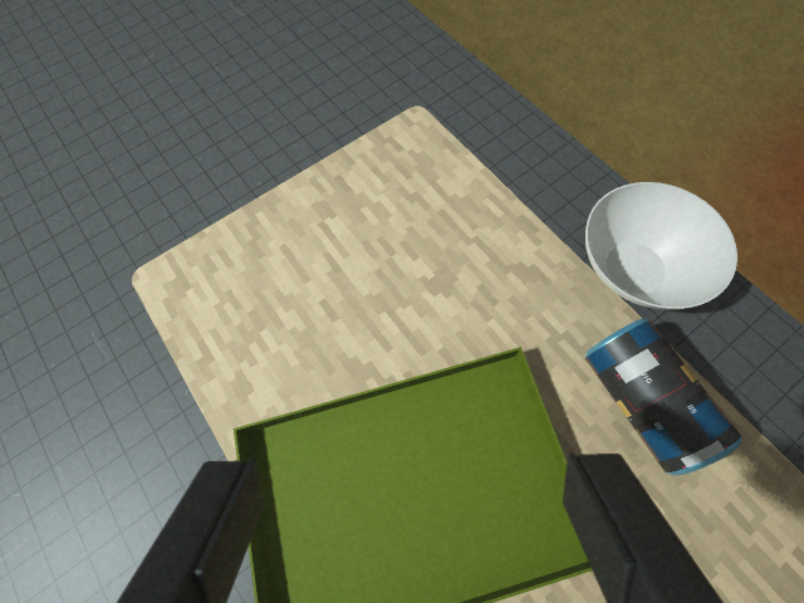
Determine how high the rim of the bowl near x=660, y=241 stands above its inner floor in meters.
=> 0.05
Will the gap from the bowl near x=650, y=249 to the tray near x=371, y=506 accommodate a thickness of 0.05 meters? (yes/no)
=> yes
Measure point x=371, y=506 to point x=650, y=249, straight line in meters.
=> 0.39
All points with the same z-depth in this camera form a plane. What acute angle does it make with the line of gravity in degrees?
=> 67
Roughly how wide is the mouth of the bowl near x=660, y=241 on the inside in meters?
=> 0.14
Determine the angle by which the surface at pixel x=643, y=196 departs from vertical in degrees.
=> 27
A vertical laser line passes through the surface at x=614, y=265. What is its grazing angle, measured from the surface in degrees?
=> 89
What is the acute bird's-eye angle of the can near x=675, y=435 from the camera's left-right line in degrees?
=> 63
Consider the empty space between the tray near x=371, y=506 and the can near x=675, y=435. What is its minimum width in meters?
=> 0.05
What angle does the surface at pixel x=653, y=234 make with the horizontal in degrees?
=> 47
